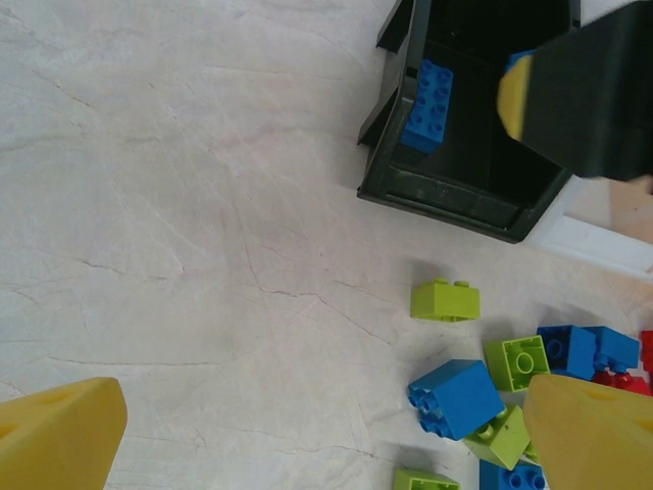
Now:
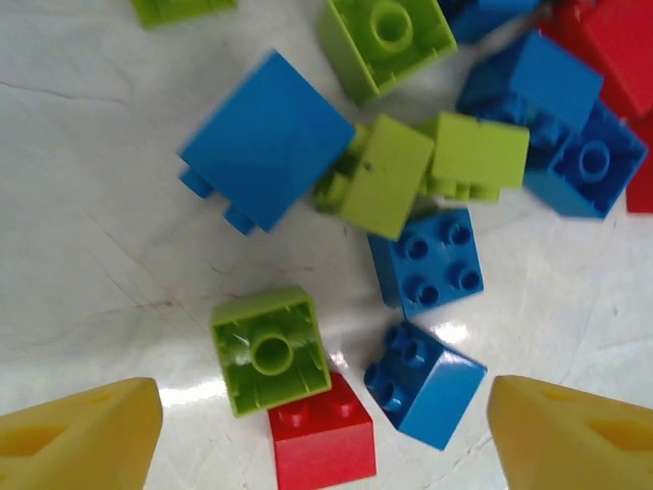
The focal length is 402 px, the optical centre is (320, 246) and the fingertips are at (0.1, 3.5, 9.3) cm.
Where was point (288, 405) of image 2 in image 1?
out of view
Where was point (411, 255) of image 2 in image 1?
[512, 482]
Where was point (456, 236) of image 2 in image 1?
[536, 481]
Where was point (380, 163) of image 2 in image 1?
[512, 428]
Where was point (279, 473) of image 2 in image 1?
out of view
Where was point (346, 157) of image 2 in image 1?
[493, 417]
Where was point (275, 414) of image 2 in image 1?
out of view
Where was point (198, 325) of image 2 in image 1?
[380, 475]
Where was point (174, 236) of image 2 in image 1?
[388, 419]
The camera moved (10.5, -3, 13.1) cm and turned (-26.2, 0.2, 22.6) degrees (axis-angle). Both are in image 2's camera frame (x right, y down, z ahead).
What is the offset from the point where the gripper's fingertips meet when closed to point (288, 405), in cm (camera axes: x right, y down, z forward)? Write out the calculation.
In image 1: out of view, so can't triangulate
Depth by eye ≈ 12.6 cm
Right of the camera = (x - centre x) × depth / focal length = (288 - 320) × 12.6 / 402 = -1.0 cm
Down from the camera = (y - centre y) × depth / focal length = (405 - 246) × 12.6 / 402 = 5.0 cm
Offset = (right, down, depth) - fingertips = (-1.0, 5.0, 12.6) - (0.1, 3.5, 9.3) = (-1.1, 1.5, 3.3) cm
Between the fingers? no
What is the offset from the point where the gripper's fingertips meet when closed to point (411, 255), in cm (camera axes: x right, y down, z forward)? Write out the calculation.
In image 1: (512, 482)
Lens distortion: small
Without the rotation = (512, 482) rotated by (26.2, -0.2, -22.6) degrees = (526, 201)
Disparity in x = 526 - 411 = 115 px
Pixels from centre = 526 - 320 = 206 px
Depth = (focal length × move right - pixels from centre × move ahead) / disparity = (402 × 10.5 - 206 × 13.1) / 115 = (4221 - 2698.6) / 115 = 1522.4 / 115 = 13.2 cm
Right of the camera = (x - centre x) × depth / focal length = (411 - 320) × 13.2 / 402 = 3.0 cm
Down from the camera = (y - centre y) × depth / focal length = (255 - 246) × 13.2 / 402 = 0.3 cm
Offset = (right, down, depth) - fingertips = (3.0, 0.3, 13.2) - (0.1, 3.5, 9.3) = (2.9, -3.2, 3.9) cm
Between the fingers? no
